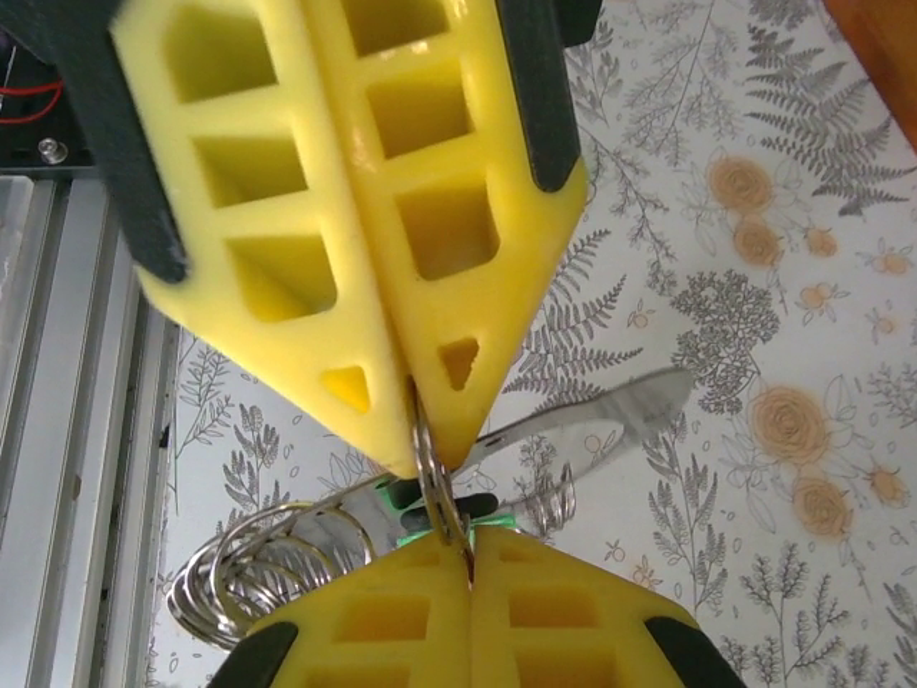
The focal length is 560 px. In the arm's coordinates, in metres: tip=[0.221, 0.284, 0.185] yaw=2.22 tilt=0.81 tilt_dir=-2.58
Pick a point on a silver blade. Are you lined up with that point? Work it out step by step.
Silver blade: at (616, 410)
Going straight down, the gripper lands at: (433, 559)
Gap right in the picture ≈ 0.092 m
Gap up in the picture ≈ 0.068 m
Picture right, in the arm's axes = (cos(yaw), sin(yaw)) = (cos(2.22), sin(2.22)) = (-0.605, 0.797)
Picture up, in the arm's axes = (-sin(yaw), cos(yaw)) = (-0.797, -0.605)
Move = gap right × picture right + gap up × picture up = 0.092 × (-0.605, 0.797) + 0.068 × (-0.797, -0.605) = (-0.110, 0.032) m
Target = tip + move = (0.221, 0.284) + (-0.110, 0.032) = (0.111, 0.316) m
Length of the move = √((-0.110)² + 0.032²) = 0.115 m
Lined up (within 0.02 m)? 0.115 ≥ 0.02, so no
